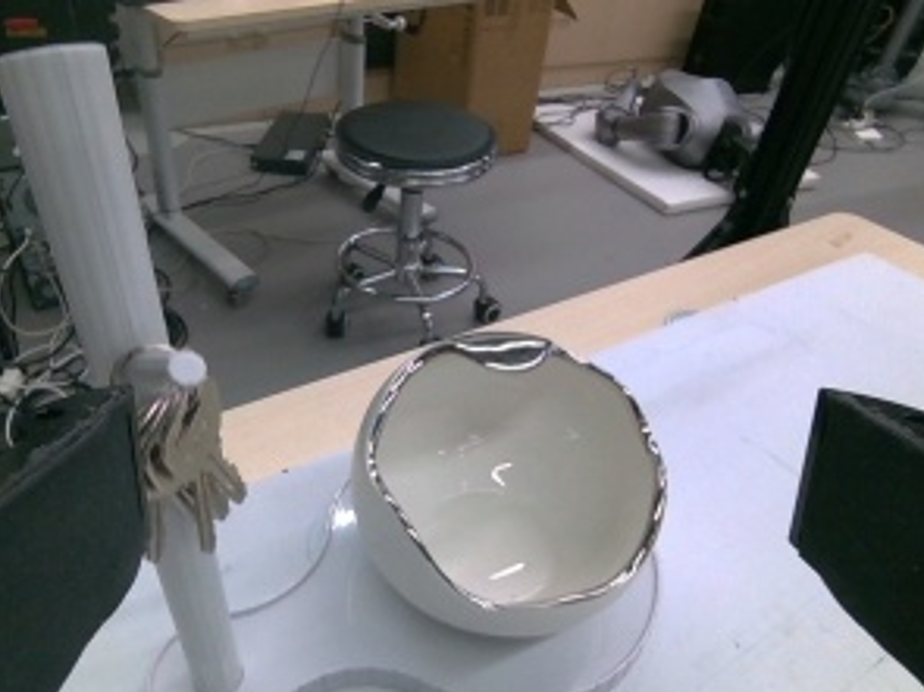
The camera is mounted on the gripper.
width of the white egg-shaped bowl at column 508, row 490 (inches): 5
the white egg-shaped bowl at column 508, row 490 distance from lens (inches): 14
